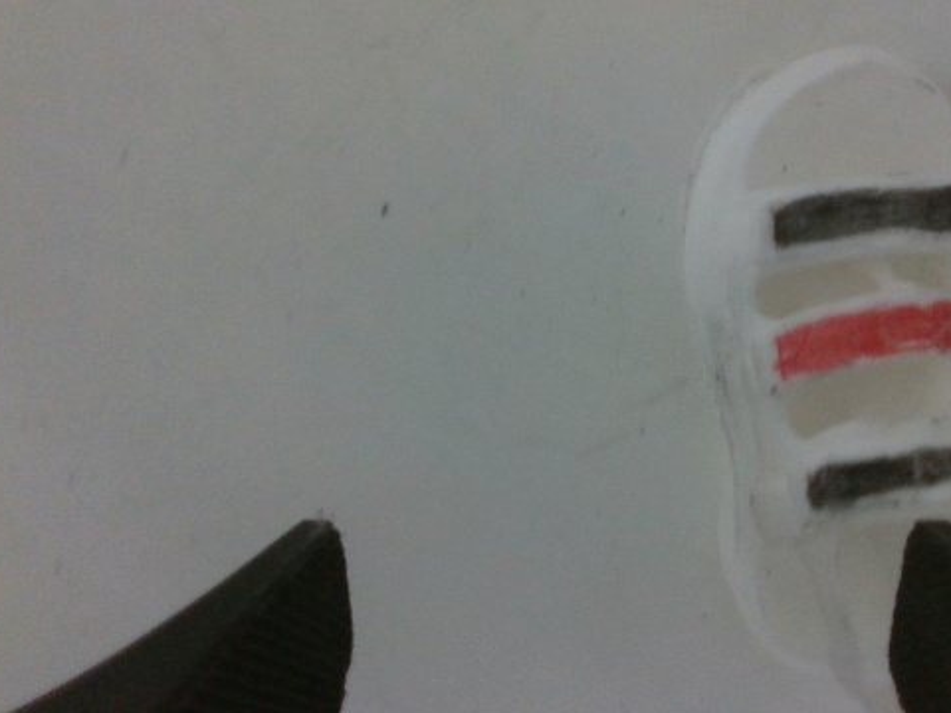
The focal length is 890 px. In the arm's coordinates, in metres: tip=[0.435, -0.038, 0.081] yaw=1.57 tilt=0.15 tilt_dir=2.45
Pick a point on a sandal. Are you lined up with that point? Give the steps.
Sandal: pixel (852, 456)
Spot straight below the gripper: (569, 409)
Offset right in the image ≈ 0.051 m
Offset up in the image ≈ 0.000 m
Image right, in the arm's axes = (cos(yaw), sin(yaw)) = (cos(1.57), sin(1.57)) = (0.001, 1.000)
Image up, in the arm's axes = (-sin(yaw), cos(yaw)) = (-1.000, 0.001)
Move = offset right × image right + offset up × image up = 0.051 × (0.001, 1.000) + 0.000 × (-1.000, 0.001) = (0.000, 0.051) m
Target = tip + move = (0.435, -0.038) + (0.000, 0.051) = (0.435, 0.013) m
Length of the move = √(0.000² + 0.051²) = 0.051 m
Lined up (within 0.02 m)? 0.051 ≥ 0.02, so no
